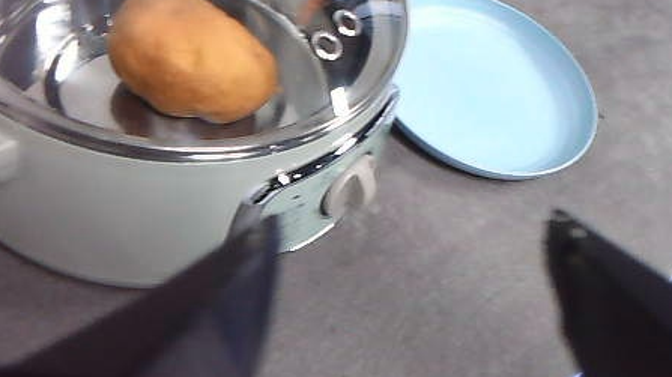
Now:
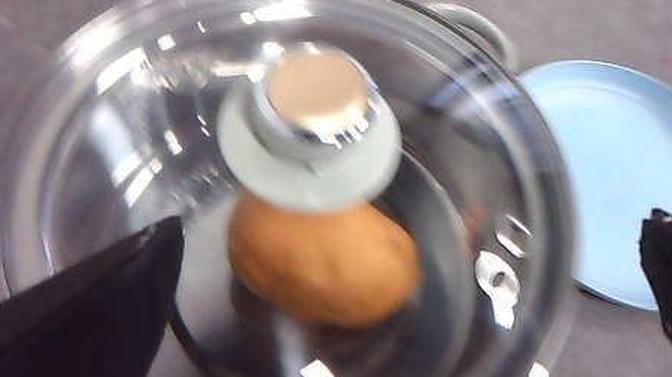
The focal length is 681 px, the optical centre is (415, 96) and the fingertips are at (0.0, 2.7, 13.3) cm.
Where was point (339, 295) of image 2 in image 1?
[200, 80]
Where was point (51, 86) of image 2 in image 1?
out of view
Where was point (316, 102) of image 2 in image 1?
out of view
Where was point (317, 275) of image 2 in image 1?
[183, 58]
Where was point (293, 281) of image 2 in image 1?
[161, 62]
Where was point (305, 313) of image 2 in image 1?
[172, 102]
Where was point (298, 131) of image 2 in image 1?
out of view
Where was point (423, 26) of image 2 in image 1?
out of view
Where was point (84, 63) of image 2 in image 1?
out of view
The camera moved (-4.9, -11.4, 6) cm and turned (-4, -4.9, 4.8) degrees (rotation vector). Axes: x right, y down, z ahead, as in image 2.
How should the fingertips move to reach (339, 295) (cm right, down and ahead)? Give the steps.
Same point in image 1: (200, 80)
Lens distortion: small
Corrected for the turn = (200, 80) rotated by (4, 4.9, -4.8) degrees = (259, 49)
Disparity in y = 49 - 295 = -246 px
Pixels from centre = 49 - 96 = -47 px
Depth = (focal length · move down - pixels from centre · move ahead) / disparity = (681 · (-11.4) - (-47) · 6) / (-246) = (-7763.4 - (-282)) / (-246) = -7481.4 / (-246) = 30.4 cm
Right of the camera = (x - centre x) · depth / focal length = (339 - 415) · 30.4 / 681 = -3.4 cm
Down from the camera = (y - centre y) · depth / focal length = (295 - 96) · 30.4 / 681 = 8.9 cm
From the fingertips = (right, down, depth) - fingertips = (-3.4, 8.9, 30.4) - (0.0, 2.7, 13.3) = (-3.4, 6.2, 17.1) cm
Would closing now pinch that exact spot? no
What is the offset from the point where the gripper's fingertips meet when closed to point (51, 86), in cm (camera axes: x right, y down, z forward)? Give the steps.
Same point in image 1: out of view, so can't triangulate
Estimated depth ≈ 29.1 cm
Right of the camera ≈ -15.4 cm
Down from the camera ≈ -0.5 cm
From the fingertips = (right, down, depth) - fingertips = (-15.4, -0.5, 29.1) - (0.0, 2.7, 13.3) = (-15.4, -3.2, 15.8) cm
Would closing now pinch that exact spot? no
